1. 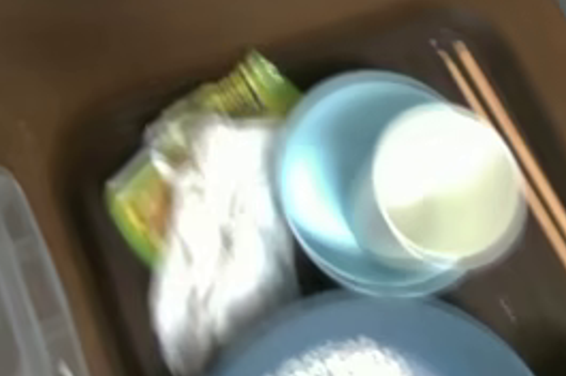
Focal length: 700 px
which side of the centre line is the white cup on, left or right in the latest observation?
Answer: Right.
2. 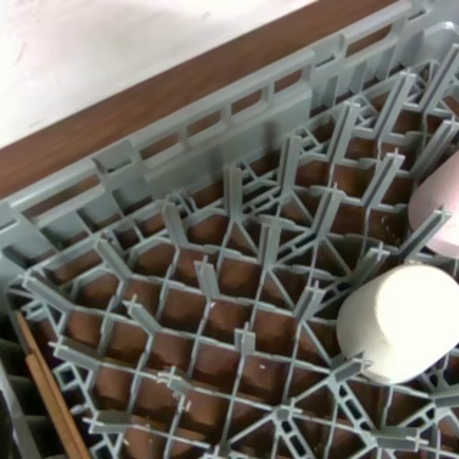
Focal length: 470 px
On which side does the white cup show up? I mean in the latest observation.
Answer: Right.
